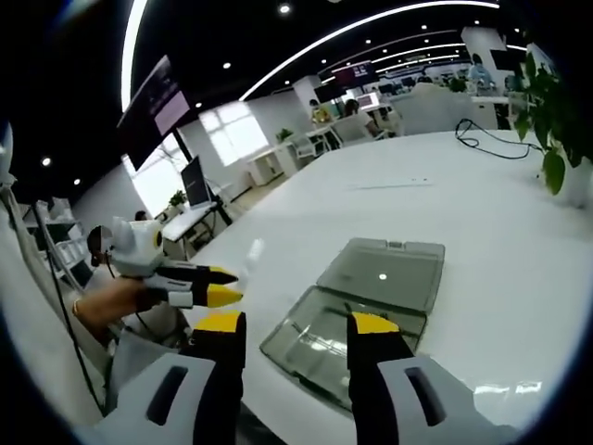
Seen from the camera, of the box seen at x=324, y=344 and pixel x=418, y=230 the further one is pixel x=418, y=230.
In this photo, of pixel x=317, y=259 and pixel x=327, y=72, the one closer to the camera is pixel x=317, y=259.
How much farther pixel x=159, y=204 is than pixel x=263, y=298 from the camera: 3305 mm.
